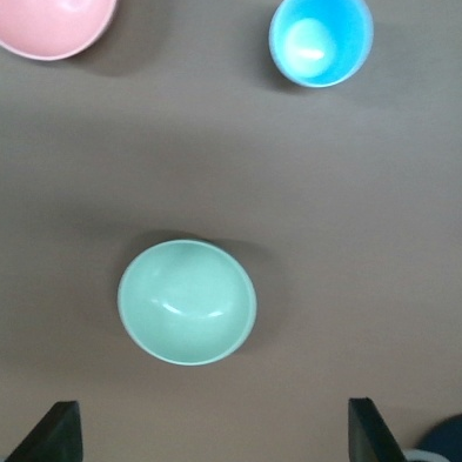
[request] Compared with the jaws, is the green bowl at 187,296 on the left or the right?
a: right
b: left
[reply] b
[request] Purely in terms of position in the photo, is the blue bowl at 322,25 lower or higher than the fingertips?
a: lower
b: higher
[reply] b
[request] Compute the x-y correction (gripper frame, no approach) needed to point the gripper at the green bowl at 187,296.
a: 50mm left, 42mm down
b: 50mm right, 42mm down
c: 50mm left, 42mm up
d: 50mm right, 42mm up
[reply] a
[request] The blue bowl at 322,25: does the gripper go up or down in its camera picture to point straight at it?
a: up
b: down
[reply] a
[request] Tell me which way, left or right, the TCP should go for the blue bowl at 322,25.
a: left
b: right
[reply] b
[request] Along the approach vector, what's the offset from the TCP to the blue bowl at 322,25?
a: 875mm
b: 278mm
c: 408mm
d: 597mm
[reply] b
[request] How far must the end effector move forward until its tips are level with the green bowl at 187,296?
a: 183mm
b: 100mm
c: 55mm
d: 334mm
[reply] d
